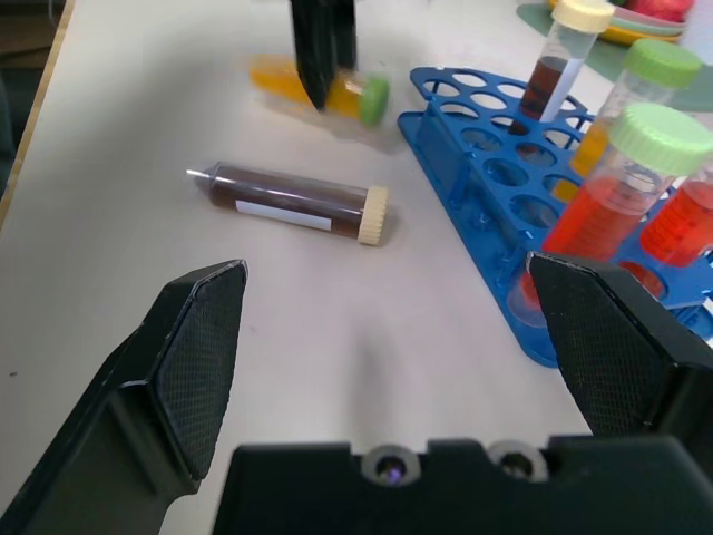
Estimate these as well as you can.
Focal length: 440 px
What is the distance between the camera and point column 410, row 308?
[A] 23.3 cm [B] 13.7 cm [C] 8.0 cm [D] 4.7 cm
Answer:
[A]
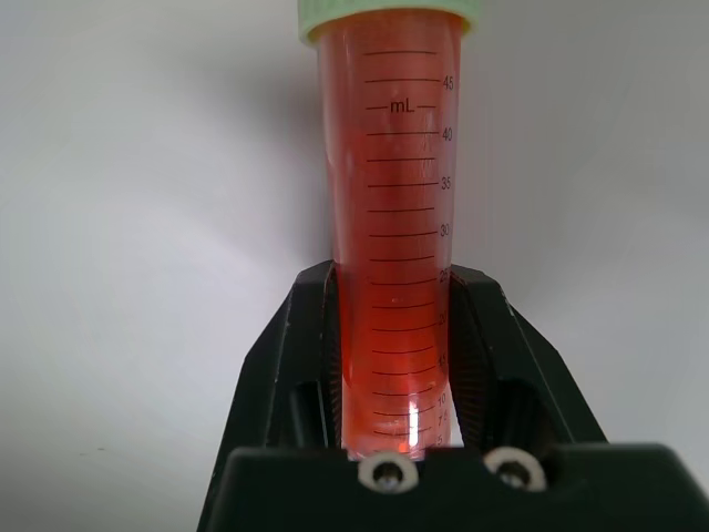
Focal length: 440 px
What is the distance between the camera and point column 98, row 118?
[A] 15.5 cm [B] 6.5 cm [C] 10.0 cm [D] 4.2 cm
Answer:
[C]
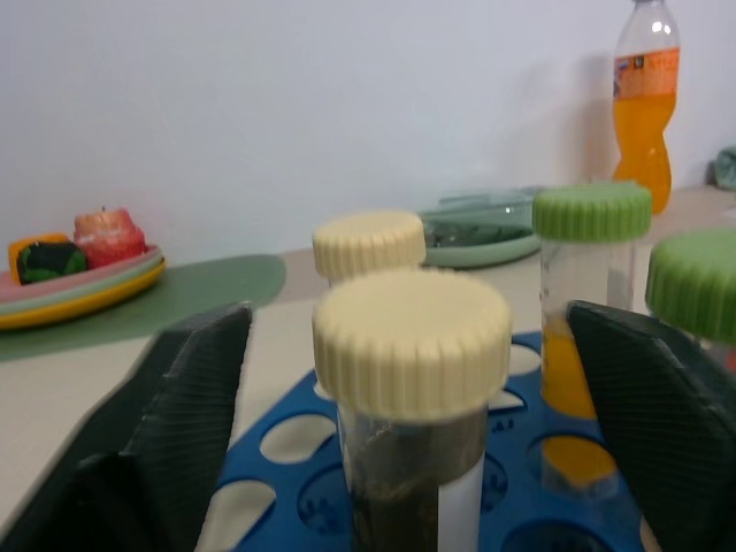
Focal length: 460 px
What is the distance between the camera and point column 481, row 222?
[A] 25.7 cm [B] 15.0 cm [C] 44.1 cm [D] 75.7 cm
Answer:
[C]
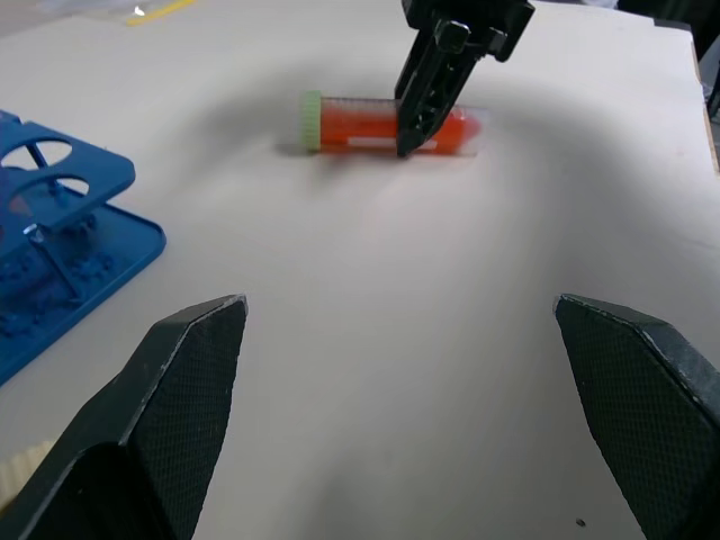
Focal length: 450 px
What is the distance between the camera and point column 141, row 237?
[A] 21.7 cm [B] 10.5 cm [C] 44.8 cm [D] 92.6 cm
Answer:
[A]
